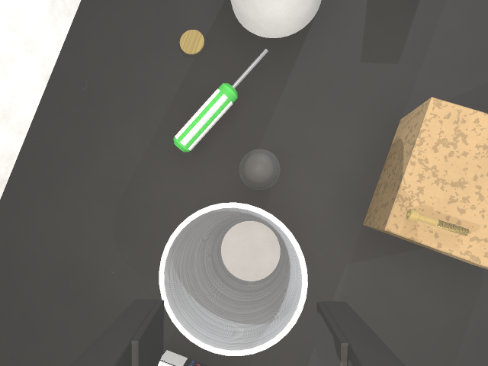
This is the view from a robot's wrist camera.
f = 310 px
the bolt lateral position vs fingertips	12.4 cm to the right
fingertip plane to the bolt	8.9 cm
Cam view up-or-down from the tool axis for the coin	up
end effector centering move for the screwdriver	2.7 cm to the left; 10.5 cm up
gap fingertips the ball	14.9 cm
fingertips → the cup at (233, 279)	15.8 cm
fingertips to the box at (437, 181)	16.8 cm
